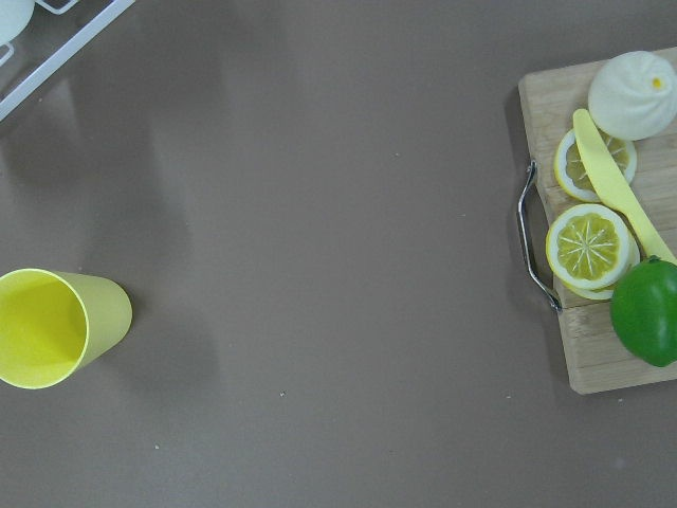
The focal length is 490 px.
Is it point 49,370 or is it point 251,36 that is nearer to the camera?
point 49,370

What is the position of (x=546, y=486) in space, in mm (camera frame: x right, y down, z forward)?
(158, 175, 375)

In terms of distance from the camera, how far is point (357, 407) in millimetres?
381

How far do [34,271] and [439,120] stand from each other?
0.987 feet

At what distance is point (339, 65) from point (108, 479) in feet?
1.229

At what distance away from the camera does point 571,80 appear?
0.358 m

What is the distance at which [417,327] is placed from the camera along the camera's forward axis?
1.245 feet

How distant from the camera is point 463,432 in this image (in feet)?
1.240

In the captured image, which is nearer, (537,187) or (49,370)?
(49,370)

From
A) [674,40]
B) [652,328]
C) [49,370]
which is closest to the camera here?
[652,328]

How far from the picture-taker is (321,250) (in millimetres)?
383

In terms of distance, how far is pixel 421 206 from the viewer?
38.0 centimetres

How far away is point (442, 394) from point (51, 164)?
0.359 meters

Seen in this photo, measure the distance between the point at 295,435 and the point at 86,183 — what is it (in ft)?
0.851

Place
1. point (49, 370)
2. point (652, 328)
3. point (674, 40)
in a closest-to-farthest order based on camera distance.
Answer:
point (652, 328) < point (49, 370) < point (674, 40)

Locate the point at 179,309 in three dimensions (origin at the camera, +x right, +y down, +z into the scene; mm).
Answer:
(-126, 41, 388)

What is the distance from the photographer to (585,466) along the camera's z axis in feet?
1.226

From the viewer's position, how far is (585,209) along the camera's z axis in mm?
341

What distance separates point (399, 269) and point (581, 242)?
12.9 centimetres

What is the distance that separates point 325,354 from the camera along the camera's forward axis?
15.07 inches

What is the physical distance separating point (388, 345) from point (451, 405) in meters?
0.066

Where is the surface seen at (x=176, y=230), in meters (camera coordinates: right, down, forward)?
(-0.129, -0.021, 0.388)
